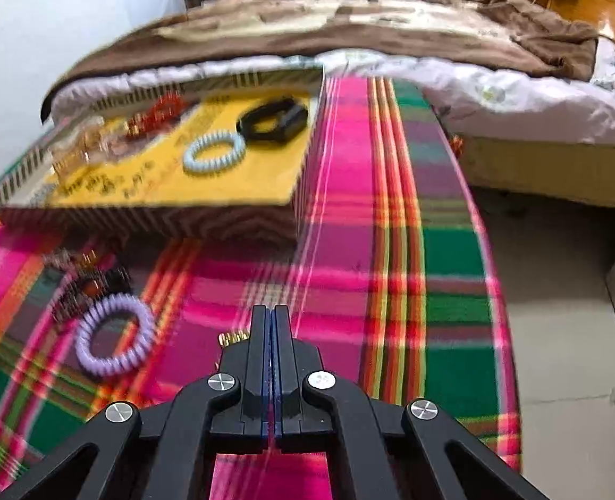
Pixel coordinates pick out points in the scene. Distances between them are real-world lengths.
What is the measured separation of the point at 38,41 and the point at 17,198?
4.850 ft

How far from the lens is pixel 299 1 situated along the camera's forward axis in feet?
3.723

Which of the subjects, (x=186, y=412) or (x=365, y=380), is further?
(x=365, y=380)

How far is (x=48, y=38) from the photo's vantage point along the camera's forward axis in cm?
96.1

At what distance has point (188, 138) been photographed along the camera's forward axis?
288 mm

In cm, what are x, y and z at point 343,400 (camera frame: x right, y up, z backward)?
(1.0, -3.7, -7.6)

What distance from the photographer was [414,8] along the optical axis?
107.4cm

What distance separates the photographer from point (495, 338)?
0.143m

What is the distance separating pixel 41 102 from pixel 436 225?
1.724 meters

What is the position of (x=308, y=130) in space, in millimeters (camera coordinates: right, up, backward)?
(2, 107, -280)

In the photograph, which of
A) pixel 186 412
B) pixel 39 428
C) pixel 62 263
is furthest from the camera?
pixel 62 263

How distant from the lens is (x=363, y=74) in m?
0.534

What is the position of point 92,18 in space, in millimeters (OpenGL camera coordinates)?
(-1162, 1303, -1186)

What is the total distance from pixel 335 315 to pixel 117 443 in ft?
0.401

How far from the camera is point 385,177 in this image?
23.2cm

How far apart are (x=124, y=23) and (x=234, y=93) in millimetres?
1930

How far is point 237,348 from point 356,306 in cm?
8.2

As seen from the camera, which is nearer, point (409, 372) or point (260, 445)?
point (260, 445)

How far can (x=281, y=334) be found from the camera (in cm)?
10.2

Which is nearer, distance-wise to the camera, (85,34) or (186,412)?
(186,412)

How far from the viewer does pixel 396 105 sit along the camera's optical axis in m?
0.309

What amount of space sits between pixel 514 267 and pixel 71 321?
924mm

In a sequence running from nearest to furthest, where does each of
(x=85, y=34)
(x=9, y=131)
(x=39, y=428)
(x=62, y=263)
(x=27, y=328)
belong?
(x=39, y=428), (x=27, y=328), (x=62, y=263), (x=9, y=131), (x=85, y=34)
